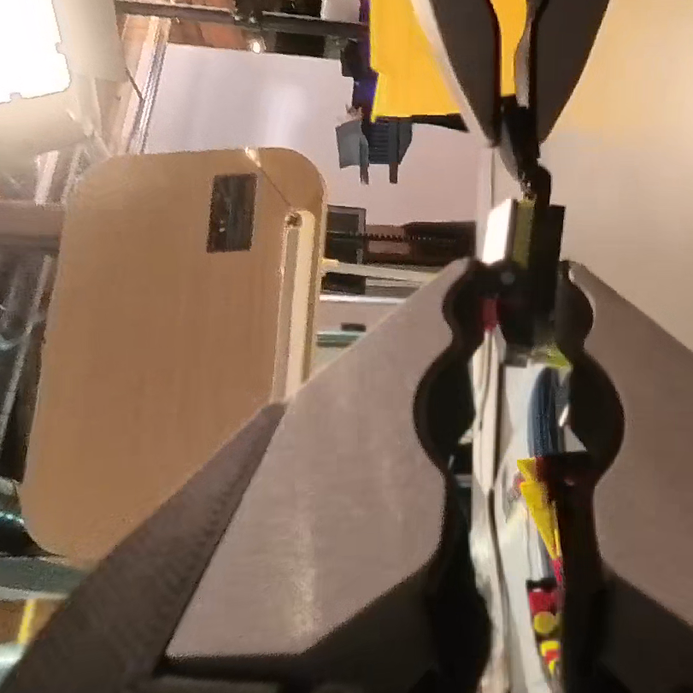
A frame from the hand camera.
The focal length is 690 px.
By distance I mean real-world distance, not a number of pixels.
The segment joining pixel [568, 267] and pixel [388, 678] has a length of 91 mm.
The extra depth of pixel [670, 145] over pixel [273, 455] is 80 mm.
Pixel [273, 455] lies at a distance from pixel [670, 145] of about 144 mm.
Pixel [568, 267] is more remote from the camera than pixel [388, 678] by 65 mm.
